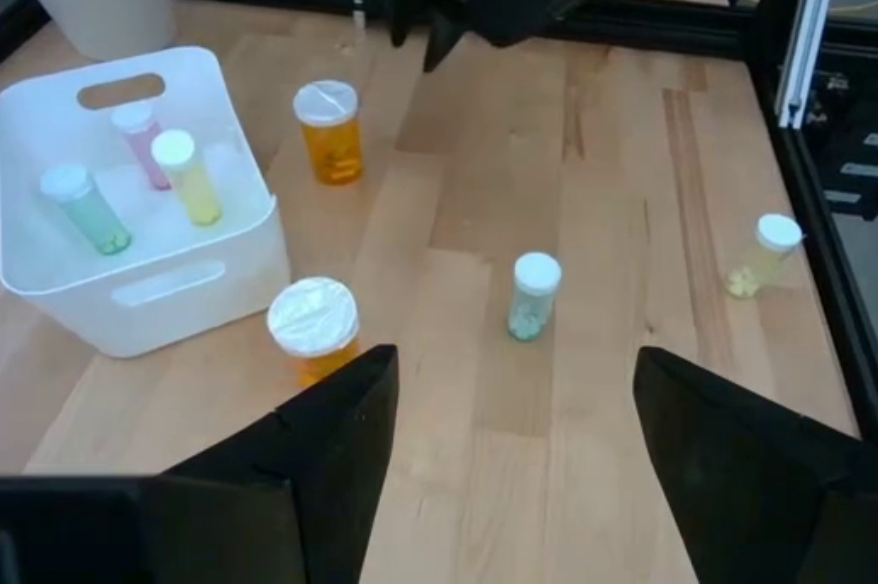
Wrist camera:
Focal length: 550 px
Which is more near to the fingers, the white bin seen at (195,276) or the pale yellow medicine bottle seen at (778,236)?
Answer: The white bin.
I'm teleoperating. How do I nudge the gripper in its own frame to get to the orange bottle seen at (327,99)? Answer in inches. No need to be exact.
Answer: Left by 4 inches, up by 2 inches and forward by 12 inches.
How far should the end effector advance along its axis to be level with the white cap seen at (312,319)? Answer in inches. No need to be exact.
Answer: 6 inches.
Could you tell me how far to the left or right the white cap seen at (312,319) is from the fingers? Answer in inches. No need to be exact.
Answer: Left by 4 inches.
